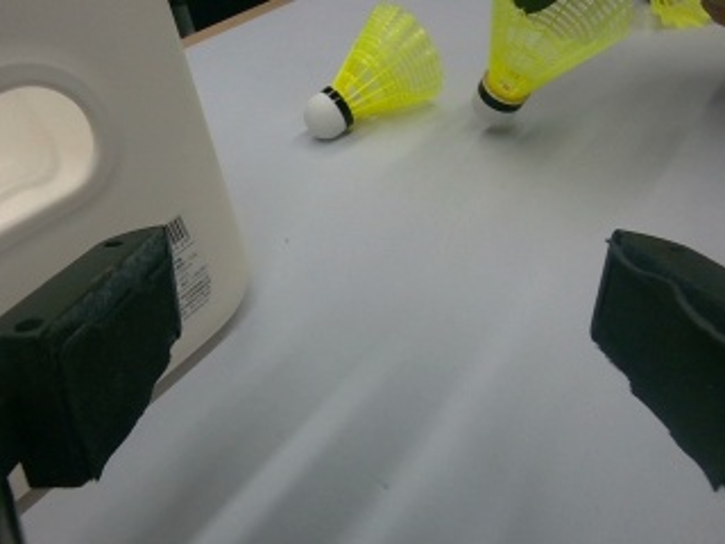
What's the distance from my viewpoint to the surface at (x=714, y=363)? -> Around 7.1 cm
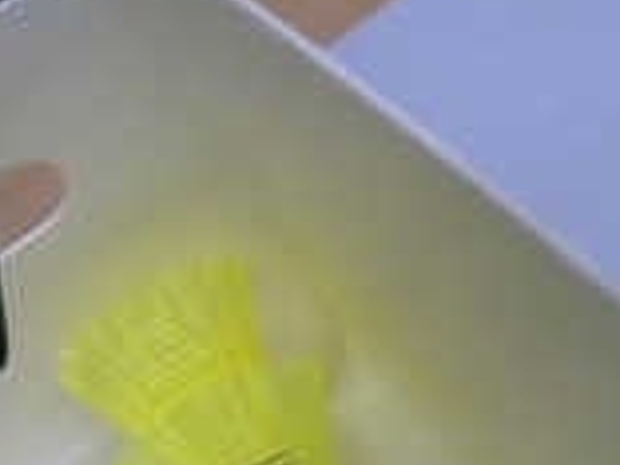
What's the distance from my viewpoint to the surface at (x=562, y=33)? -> Around 34.5 cm
